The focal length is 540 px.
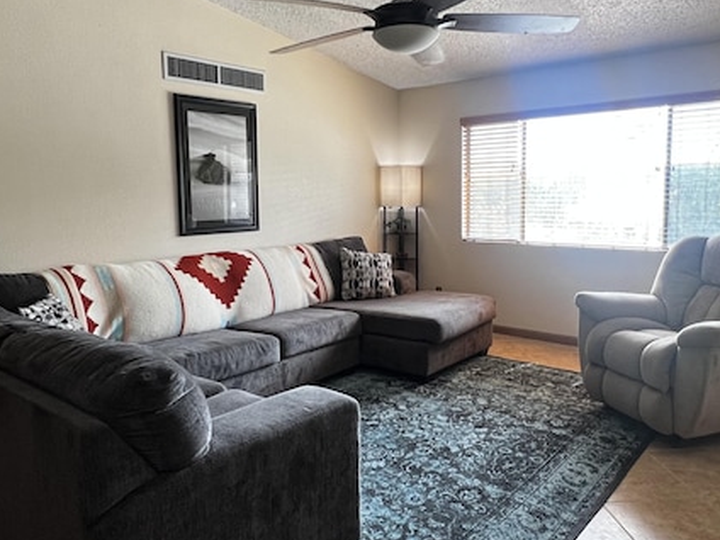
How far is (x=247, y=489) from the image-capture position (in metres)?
1.49

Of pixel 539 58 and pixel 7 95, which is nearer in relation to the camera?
pixel 7 95

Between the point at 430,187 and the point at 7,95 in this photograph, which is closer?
the point at 7,95

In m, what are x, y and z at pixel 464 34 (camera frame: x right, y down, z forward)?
(0.77, -1.73, 3.90)

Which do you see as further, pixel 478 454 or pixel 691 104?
pixel 691 104

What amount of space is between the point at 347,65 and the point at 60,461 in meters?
4.25

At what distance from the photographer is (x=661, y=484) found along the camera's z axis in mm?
2318

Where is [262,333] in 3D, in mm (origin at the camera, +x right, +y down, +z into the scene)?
(-591, 386, 3361)

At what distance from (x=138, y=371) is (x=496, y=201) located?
4.07m

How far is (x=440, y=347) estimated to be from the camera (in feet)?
11.9

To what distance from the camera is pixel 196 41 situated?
12.2ft

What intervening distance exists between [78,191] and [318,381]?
1.87m

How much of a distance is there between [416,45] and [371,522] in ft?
6.45

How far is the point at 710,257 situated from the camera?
3182 millimetres

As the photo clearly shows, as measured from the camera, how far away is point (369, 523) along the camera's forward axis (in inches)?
82.3

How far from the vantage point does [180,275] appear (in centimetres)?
352

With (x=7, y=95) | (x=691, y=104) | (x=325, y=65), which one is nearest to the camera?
(x=7, y=95)

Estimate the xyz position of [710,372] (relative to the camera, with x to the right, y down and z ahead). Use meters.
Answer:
(1.67, 0.49, 2.52)

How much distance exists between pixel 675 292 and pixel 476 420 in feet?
4.90

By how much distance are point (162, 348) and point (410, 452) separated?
1.42 m

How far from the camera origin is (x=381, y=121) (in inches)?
207

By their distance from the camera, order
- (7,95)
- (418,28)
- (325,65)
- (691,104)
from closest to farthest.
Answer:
(418,28), (7,95), (691,104), (325,65)

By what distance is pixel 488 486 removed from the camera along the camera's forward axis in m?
2.32
